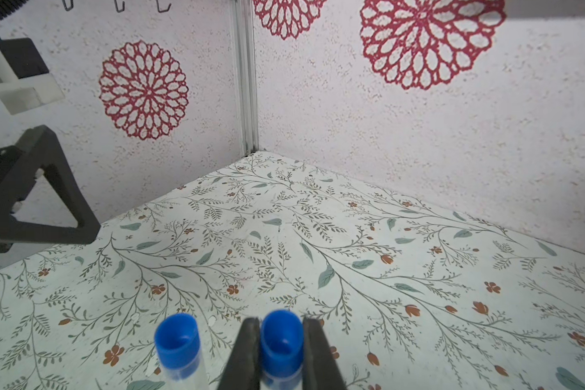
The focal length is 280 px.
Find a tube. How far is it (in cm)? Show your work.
Location: (176, 337)
Endpoints: (165, 376), (204, 368)
Span in the image = √((204 − 165)² + (376 − 368)²) = 40 px
Actual span ≈ 1.5 cm
Distance from the camera = focal length × actual span ÷ span in the image = 280 × 1.5 ÷ 40 = 10.5 cm
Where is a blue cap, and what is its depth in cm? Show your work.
Location: (281, 332)
Endpoints: (260, 344), (303, 344)
Span in the image = 303 − 260 = 43 px
Actual span ≈ 1.2 cm
Distance from the camera = focal length × actual span ÷ span in the image = 280 × 1.2 ÷ 43 = 7.8 cm
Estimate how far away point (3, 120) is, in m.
0.386
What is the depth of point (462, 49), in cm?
41.3
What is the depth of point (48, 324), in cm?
29.2
